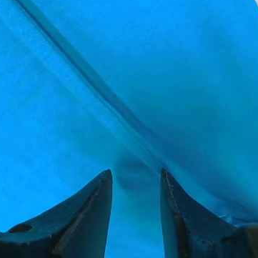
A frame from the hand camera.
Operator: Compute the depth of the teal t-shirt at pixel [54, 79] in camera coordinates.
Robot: The camera is 139mm from the teal t-shirt at pixel [54, 79].
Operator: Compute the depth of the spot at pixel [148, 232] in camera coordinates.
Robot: The camera is 180mm from the spot at pixel [148, 232].
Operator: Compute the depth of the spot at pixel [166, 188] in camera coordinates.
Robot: The camera is 115mm from the spot at pixel [166, 188].
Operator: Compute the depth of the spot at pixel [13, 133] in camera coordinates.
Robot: The camera is 151mm from the spot at pixel [13, 133].
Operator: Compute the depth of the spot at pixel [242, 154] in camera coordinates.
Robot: The camera is 154mm from the spot at pixel [242, 154].
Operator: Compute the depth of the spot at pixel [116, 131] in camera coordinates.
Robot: The camera is 148mm from the spot at pixel [116, 131].
